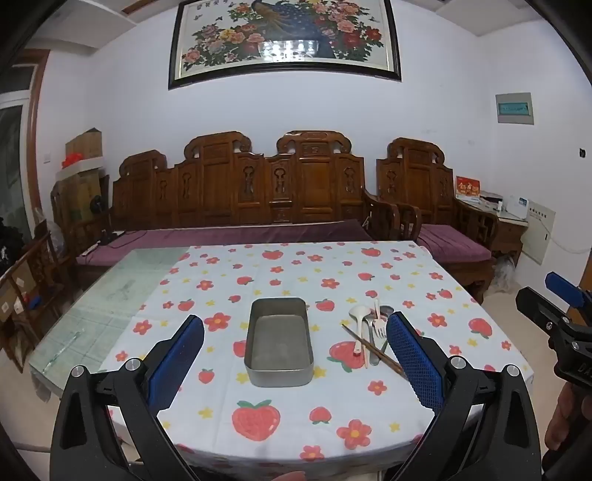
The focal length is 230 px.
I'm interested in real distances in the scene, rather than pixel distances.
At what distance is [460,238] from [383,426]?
55.38 inches

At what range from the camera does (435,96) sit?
1.27 meters

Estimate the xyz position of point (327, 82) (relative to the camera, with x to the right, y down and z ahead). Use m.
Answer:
(0.229, -1.214, 1.290)

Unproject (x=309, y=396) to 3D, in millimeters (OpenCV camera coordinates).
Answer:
(24, 254, 340)

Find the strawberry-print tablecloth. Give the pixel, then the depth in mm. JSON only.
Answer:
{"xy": [259, 414], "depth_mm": 305}

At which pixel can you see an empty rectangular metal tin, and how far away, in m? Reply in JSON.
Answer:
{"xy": [278, 340], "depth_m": 0.466}

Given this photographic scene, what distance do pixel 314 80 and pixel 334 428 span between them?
1.81 meters

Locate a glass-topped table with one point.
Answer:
(111, 296)

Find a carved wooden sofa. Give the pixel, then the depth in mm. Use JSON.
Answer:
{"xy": [241, 192], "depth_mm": 1527}

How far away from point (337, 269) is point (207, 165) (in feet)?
4.18

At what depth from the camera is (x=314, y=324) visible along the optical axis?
1.697ft

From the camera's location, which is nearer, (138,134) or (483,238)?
(483,238)

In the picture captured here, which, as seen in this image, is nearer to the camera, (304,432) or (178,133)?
(304,432)

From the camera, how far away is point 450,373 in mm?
58

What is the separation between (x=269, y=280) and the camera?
69.7 centimetres

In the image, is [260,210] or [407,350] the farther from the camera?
[260,210]

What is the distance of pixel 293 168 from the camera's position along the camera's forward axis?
1.50m

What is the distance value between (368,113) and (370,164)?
0.40m

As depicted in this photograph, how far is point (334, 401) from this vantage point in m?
0.33

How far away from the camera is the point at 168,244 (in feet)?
4.13

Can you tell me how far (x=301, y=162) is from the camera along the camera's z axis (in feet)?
4.89
